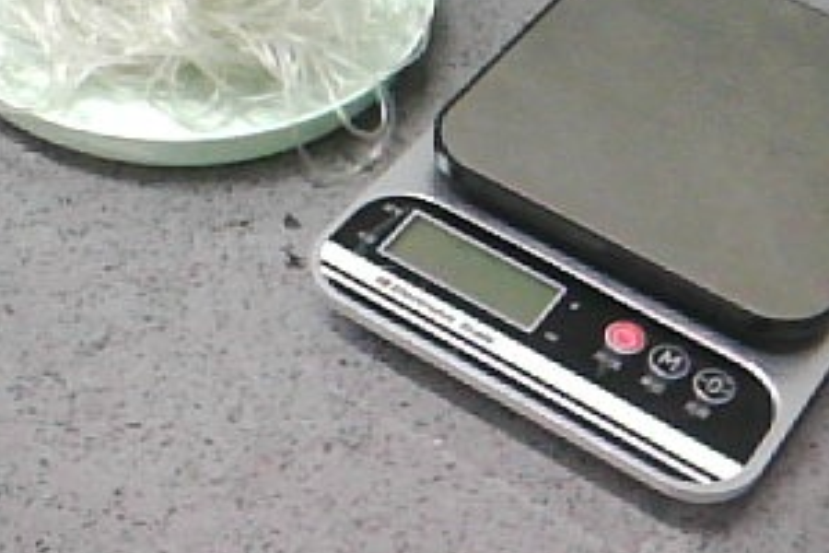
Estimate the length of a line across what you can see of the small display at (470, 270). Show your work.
Actual span ≈ 5.3 cm
Endpoints: (396, 230), (546, 312)
Apparent span = √((546 - 396)² + (312 - 230)²) = 171 px
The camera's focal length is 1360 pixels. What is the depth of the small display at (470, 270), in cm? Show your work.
Distance from the camera = focal length · actual span / apparent span = 1360 · 5.3 / 171 = 42.2 cm
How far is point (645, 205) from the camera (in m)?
0.41
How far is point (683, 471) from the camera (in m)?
0.37
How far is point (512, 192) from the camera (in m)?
0.41
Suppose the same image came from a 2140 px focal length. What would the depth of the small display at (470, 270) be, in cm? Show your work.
Distance from the camera = focal length · actual span / apparent span = 2140 · 5.3 / 171 = 66.3 cm
